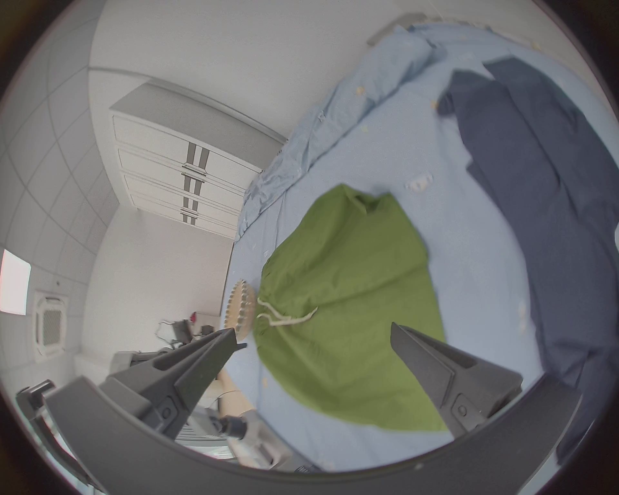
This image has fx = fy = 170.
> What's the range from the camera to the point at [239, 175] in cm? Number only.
135
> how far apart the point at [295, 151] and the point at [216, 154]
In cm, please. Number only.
91
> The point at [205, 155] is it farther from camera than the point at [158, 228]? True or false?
False
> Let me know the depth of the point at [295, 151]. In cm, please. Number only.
65
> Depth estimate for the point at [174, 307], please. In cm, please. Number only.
250
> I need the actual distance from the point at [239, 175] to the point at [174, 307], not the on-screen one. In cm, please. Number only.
282
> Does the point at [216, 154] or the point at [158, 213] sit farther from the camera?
point at [158, 213]
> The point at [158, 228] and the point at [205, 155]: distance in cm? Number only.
242
